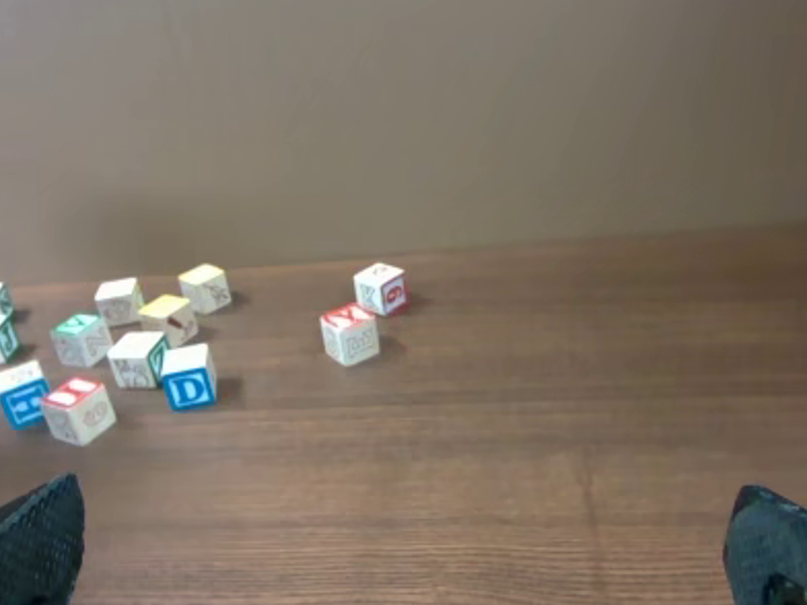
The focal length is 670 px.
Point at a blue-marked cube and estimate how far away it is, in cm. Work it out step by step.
Position in the image: (190, 367)
Edge pixels: (184, 346), (194, 409)
Apparent size = sqrt((194 - 184)**2 + (409 - 346)**2) = 64 px
Physical size ~ 4.3 cm
Distance = focal length * physical size / apparent size = 670 * 4.3 / 64 = 45.0 cm
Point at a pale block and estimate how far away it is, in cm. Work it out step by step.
Position in the image: (351, 332)
Edge pixels: (341, 307), (360, 361)
Apparent size = sqrt((360 - 341)**2 + (361 - 307)**2) = 57 px
Physical size ~ 4.1 cm
Distance = focal length * physical size / apparent size = 670 * 4.1 / 57 = 48.2 cm
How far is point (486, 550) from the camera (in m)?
0.313
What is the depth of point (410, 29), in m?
0.550
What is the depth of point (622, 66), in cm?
55.6
